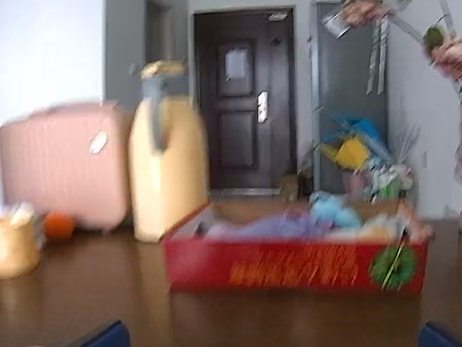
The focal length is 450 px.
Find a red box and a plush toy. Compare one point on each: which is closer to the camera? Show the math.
Red box: pixel (198, 263), depth ~ 55.8 cm
Plush toy: pixel (329, 208), depth ~ 69.0 cm
Compare the depths: 55.8 < 69.0
Answer: red box
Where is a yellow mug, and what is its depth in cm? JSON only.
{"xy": [2, 250], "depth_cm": 60.5}
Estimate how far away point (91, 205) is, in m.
0.833
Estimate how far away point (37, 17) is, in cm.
277.2
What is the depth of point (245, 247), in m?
0.540
